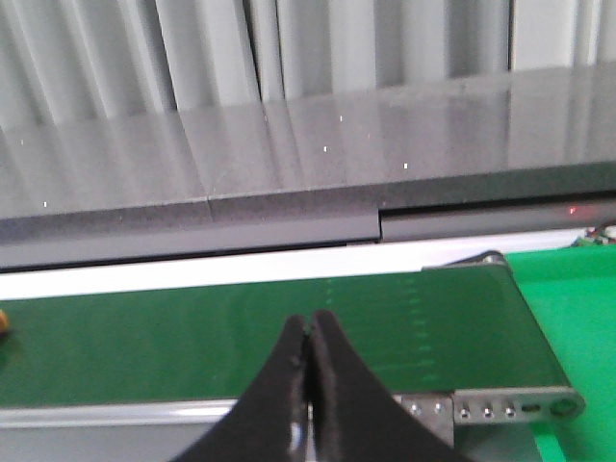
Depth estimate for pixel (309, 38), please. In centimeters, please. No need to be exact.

114 cm

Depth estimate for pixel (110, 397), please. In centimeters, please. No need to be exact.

36 cm

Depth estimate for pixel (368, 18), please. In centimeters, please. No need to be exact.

108 cm

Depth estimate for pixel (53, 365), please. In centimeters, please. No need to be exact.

40 cm

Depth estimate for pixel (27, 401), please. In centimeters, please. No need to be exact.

37 cm

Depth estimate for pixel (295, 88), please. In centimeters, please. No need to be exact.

118 cm

